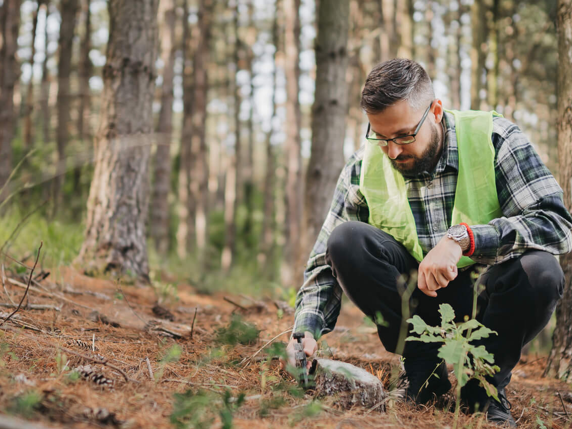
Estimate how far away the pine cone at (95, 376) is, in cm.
227.3
